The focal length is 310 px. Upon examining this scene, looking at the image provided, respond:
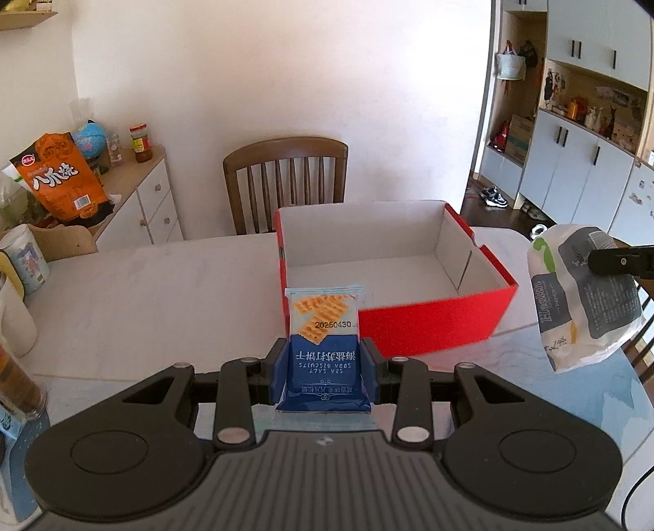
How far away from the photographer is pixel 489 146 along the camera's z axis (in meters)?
2.507

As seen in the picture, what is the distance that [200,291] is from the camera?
1.482 feet

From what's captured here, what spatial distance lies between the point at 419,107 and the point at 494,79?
6.695 feet

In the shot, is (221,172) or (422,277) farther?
(221,172)

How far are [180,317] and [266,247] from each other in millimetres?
203

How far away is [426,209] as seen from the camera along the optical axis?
1.539 ft

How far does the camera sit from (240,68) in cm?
84.6

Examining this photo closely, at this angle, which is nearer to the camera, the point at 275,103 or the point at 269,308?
the point at 269,308

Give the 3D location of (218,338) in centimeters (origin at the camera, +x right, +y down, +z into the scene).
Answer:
(-14.2, 8.8, 38.7)

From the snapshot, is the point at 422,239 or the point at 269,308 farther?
the point at 422,239

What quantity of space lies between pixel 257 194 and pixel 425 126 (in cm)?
71.8

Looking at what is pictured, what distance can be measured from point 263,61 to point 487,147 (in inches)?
100.23

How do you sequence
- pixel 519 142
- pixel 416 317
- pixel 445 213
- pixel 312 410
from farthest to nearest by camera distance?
pixel 519 142, pixel 445 213, pixel 416 317, pixel 312 410

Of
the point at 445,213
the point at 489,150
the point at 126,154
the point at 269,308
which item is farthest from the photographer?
the point at 489,150

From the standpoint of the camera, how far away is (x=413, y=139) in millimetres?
1112

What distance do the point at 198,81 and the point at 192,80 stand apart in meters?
0.022

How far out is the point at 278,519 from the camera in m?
0.037

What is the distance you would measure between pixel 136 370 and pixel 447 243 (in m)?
0.505

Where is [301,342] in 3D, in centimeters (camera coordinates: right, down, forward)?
(-1.1, 3.6, 15.3)

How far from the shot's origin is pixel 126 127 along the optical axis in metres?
0.876

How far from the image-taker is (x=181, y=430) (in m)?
0.057

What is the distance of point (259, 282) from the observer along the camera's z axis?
471mm

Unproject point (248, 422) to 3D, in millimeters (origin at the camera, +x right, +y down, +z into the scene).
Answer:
(-18, 36, 65)
